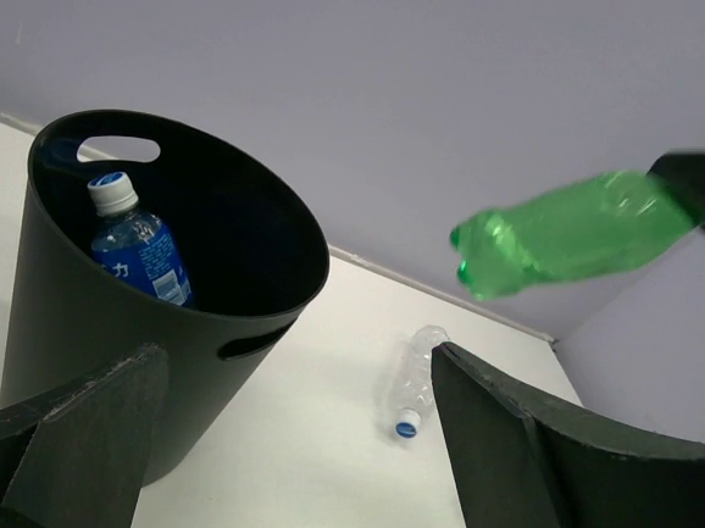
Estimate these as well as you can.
### Tell me the move, in the camera's own directions (left/right, up/down, forward/back), that brings the green bottle near x=605, y=224 to where the blue-capped bottle near x=134, y=246 is. Report lengths in meters.
left by 0.297 / down by 0.001 / forward by 0.101

### In comparison with the green bottle near x=605, y=224, is the bin near x=250, y=243 positioned left or right in the photo?
left

### Tell me: is the bin near x=250, y=243 closer to or farther from the camera than the green bottle near x=605, y=224?
farther

